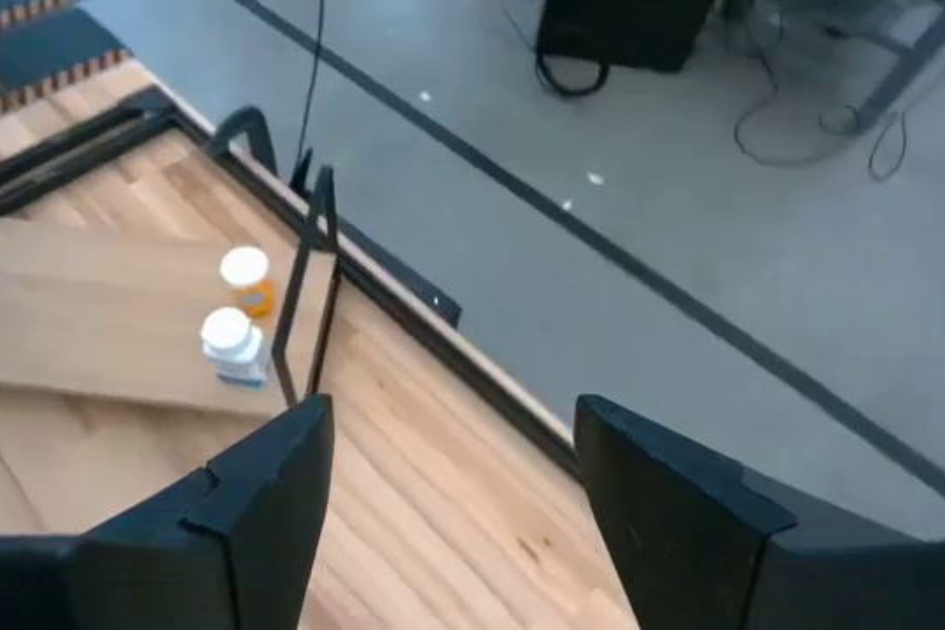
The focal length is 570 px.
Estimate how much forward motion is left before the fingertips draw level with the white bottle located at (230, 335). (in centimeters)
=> 35.5 centimeters in the pointing direction.
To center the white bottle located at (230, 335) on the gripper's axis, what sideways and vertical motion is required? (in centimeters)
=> Move 16.2 centimeters to the left and 13.0 centimeters down.
